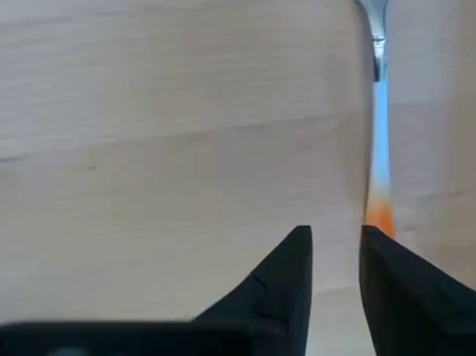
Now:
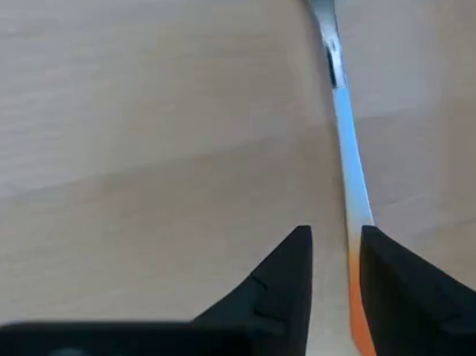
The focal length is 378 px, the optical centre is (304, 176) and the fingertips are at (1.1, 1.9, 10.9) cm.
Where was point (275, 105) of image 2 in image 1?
[326, 91]
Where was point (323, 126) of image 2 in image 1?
[360, 111]
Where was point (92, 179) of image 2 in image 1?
[166, 137]
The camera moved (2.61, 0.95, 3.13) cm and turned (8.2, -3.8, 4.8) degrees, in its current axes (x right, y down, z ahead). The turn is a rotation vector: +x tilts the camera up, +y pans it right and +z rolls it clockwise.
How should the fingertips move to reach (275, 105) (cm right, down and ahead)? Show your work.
Same point in image 1: (326, 91)
Lens distortion: small
Without the rotation = (326, 91) rotated by (-8.2, 3.8, -4.8) degrees = (346, 144)
Disparity in x = 346 - 275 = 71 px
Pixels from centre = 346 - 304 = 42 px
Depth = (focal length * move right - pixels from centre * move ahead) / disparity = (378 * 2.61 - 42 * 3.13) / 71 = (986.58 - 131.46) / 71 = 855.12 / 71 = 12.0 cm
Right of the camera = (x - centre x) * depth / focal length = (275 - 304) * 12.0 / 378 = -0.9 cm
Down from the camera = (y - centre y) * depth / focal length = (105 - 176) * 12.0 / 378 = -2.3 cm
Offset = (right, down, depth) - fingertips = (-0.9, -2.3, 12.0) - (1.1, 1.9, 10.9) = (-2.0, -4.2, 1.1) cm
Would closing now pinch that exact spot? no
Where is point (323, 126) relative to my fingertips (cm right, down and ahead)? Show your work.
Same point in image 1: (360, 111)
Lens distortion: small
Without the rotation = (360, 111) rotated by (-8.2, 3.8, -4.8) degrees = (381, 160)
Disparity in x = 381 - 323 = 58 px
Pixels from centre = 381 - 304 = 77 px
Depth = (focal length * move right - pixels from centre * move ahead) / disparity = (378 * 2.61 - 77 * 3.13) / 58 = (986.58 - 241.01) / 58 = 745.57 / 58 = 12.9 cm
Right of the camera = (x - centre x) * depth / focal length = (323 - 304) * 12.9 / 378 = 0.6 cm
Down from the camera = (y - centre y) * depth / focal length = (126 - 176) * 12.9 / 378 = -1.7 cm
Offset = (right, down, depth) - fingertips = (0.6, -1.7, 12.9) - (1.1, 1.9, 10.9) = (-0.5, -3.6, 2.0) cm
Would closing now pinch that exact spot? no
